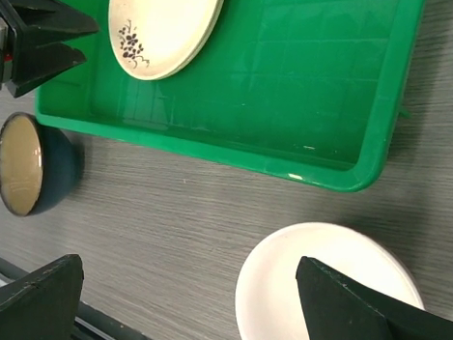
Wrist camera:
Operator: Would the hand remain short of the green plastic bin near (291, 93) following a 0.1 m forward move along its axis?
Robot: Yes
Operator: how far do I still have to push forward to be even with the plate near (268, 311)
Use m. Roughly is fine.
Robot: About 0.04 m
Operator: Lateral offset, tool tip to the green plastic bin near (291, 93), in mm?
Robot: Right 75 mm
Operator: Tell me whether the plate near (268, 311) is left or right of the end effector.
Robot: Right
